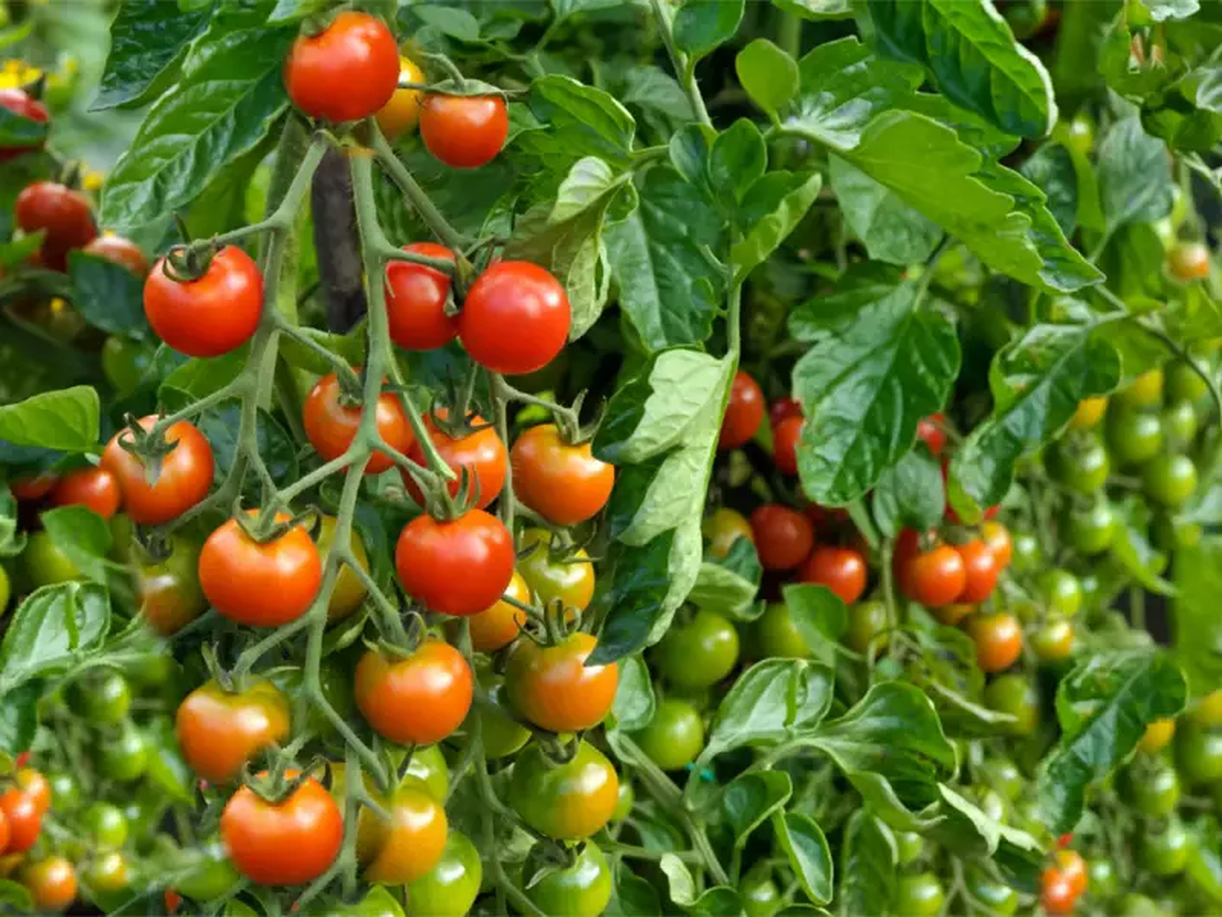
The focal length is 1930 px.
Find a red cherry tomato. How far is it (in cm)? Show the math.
Position in the image: (206, 304)
Endpoints: (148, 323), (261, 288)
Span in pixels = √((261 − 148)² + (323 − 288)²) = 118 px
Actual span ≈ 2.8 cm
Depth = focal length × actual span / span in pixels = 1930 × 2.8 / 118 = 45.8 cm
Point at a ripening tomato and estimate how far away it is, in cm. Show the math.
Position in the image: (260, 573)
Endpoints: (200, 569), (321, 581)
Span in pixels = √((321 − 200)² + (581 − 569)²) = 122 px
Actual span ≈ 2.8 cm
Depth = focal length × actual span / span in pixels = 1930 × 2.8 / 122 = 44.3 cm
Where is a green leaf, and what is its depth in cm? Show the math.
Position in the image: (866, 379)
Endpoints: (833, 505), (894, 272)
Span in pixels = √((894 − 833)² + (505 − 272)²) = 241 px
Actual span ≈ 7.5 cm
Depth = focal length × actual span / span in pixels = 1930 × 7.5 / 241 = 60.1 cm
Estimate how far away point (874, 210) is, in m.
0.589
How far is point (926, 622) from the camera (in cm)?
69.9
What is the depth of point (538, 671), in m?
0.477
